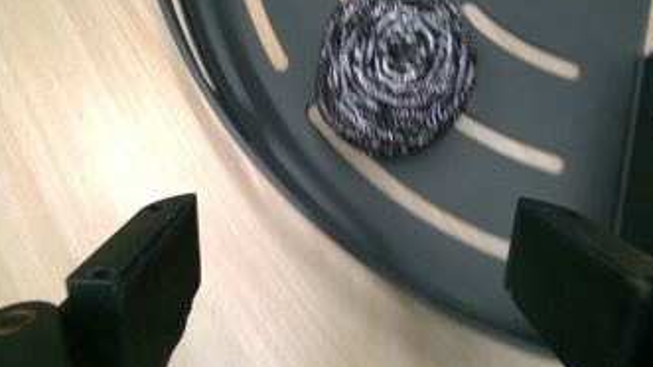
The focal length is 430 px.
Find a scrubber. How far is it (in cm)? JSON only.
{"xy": [397, 70], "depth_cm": 15.5}
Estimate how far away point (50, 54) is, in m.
0.207
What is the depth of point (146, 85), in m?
0.200
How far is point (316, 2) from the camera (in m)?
0.194
